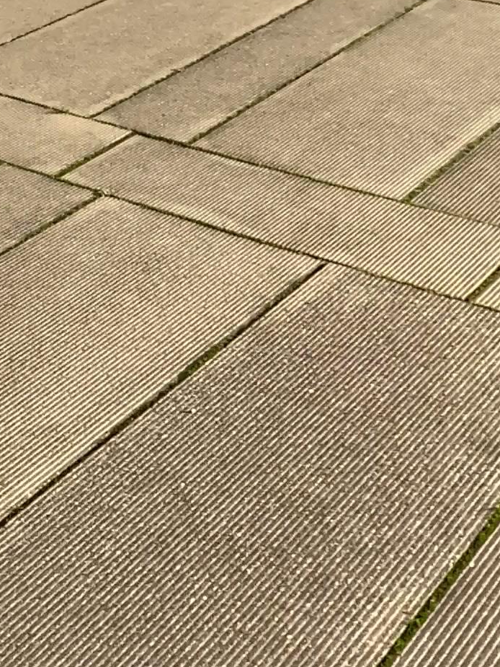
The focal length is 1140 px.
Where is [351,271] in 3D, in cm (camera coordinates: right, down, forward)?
(25, -15, 291)

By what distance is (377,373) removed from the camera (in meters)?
2.52

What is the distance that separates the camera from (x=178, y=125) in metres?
3.69

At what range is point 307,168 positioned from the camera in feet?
11.2

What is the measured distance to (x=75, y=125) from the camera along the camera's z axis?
3.70 metres

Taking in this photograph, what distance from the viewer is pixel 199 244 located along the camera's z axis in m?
3.03

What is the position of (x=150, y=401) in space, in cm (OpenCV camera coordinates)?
(-21, 14, 243)

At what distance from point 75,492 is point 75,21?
2917 millimetres

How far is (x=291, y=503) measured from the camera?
215 centimetres

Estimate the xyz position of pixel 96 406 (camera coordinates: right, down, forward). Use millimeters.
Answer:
(-326, 155, 2415)

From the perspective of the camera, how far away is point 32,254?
2991 millimetres

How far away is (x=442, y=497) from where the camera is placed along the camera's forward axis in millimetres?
2167

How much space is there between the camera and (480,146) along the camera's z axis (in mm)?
3524
